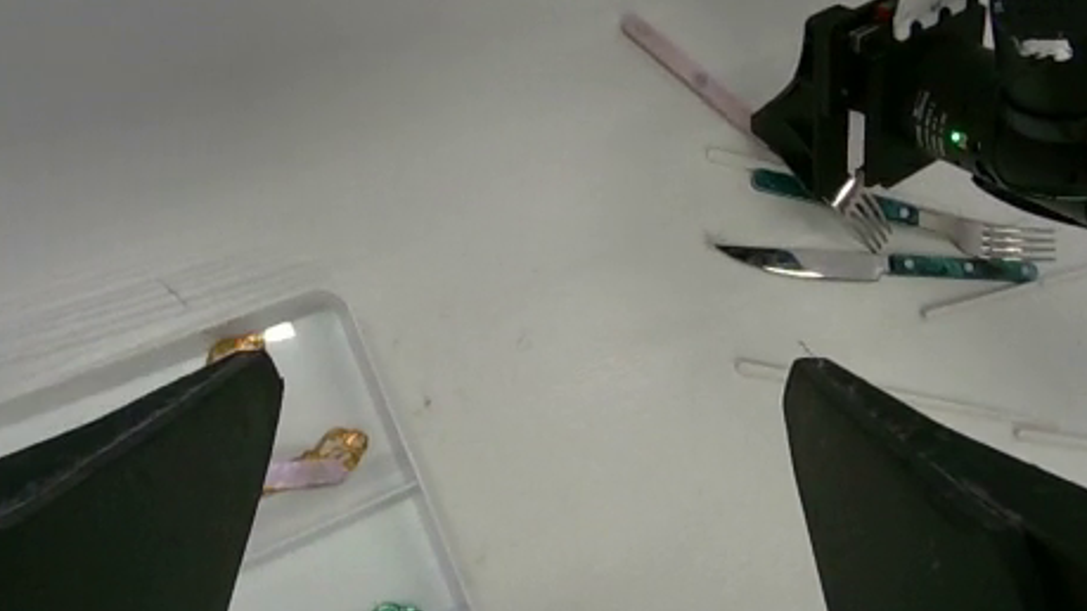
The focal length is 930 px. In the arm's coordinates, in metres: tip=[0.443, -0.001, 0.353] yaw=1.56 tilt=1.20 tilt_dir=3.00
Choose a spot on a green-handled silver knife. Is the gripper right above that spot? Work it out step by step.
Green-handled silver knife: at (789, 264)
Going straight down, the gripper lands at: (339, 488)
Offset right in the picture ≈ 0.253 m
Offset up in the picture ≈ 0.137 m
Picture right, in the arm's axes = (cos(yaw), sin(yaw)) = (cos(1.56), sin(1.56)) = (0.011, 1.000)
Picture up, in the arm's axes = (-sin(yaw), cos(yaw)) = (-1.000, 0.011)
Move = offset right × picture right + offset up × picture up = 0.253 × (0.011, 1.000) + 0.137 × (-1.000, 0.011) = (-0.134, 0.255) m
New position = tip + move = (0.443, -0.001) + (-0.134, 0.255) = (0.309, 0.254) m
Distance to move = √((-0.134)² + 0.255²) = 0.288 m
Lined up (within 0.02 m)? 0.288 ≥ 0.02, so no
